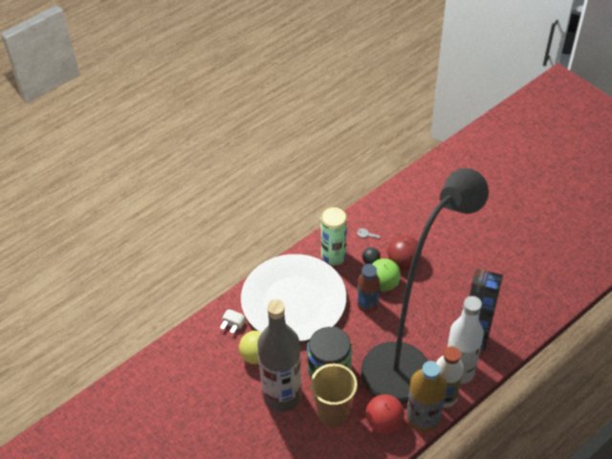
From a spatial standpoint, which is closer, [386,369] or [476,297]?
[476,297]

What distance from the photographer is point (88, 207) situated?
10.423ft

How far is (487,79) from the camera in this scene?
3.026 meters

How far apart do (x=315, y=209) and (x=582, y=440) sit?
107.4 centimetres

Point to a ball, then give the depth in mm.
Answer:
(370, 255), 2064 mm

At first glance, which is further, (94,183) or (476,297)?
(94,183)

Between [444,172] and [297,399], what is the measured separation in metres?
0.673

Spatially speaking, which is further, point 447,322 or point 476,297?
point 447,322

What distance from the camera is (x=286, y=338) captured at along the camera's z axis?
1.722 metres

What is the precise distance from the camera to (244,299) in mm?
2022

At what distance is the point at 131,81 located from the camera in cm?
354.0

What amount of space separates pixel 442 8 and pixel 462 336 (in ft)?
7.318

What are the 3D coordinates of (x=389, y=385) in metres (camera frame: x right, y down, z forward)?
(0.160, 0.298, 1.893)

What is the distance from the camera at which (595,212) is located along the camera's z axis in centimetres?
217.2

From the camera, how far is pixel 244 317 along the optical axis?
199.4 cm

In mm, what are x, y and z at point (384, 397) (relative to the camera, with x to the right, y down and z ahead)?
(145, 309, 1830)

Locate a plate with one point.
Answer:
(299, 291)

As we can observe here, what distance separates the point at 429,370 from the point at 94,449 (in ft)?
2.099

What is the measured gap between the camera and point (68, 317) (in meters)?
2.915
